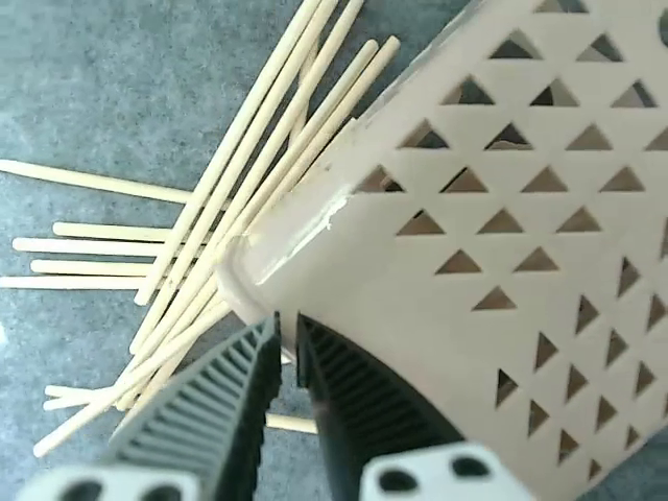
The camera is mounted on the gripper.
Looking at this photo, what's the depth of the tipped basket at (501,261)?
About 5.3 inches
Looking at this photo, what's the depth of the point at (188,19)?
About 7.5 inches
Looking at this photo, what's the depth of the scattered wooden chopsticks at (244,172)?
About 7.7 inches
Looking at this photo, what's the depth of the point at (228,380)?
About 4.0 inches
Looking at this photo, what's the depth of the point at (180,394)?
About 3.8 inches
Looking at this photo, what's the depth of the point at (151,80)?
About 7.6 inches
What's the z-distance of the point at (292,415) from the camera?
About 8.4 inches
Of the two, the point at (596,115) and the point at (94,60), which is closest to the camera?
The point at (596,115)
